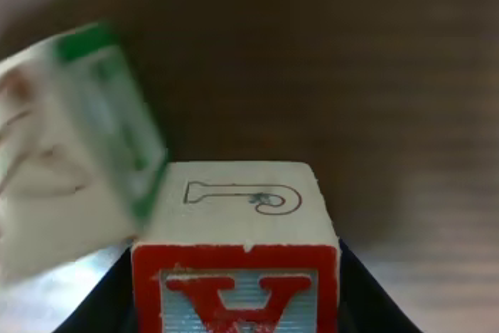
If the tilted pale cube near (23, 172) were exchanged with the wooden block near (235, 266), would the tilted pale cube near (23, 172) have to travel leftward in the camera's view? No
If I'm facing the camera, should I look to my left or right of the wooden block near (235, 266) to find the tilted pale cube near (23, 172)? Right
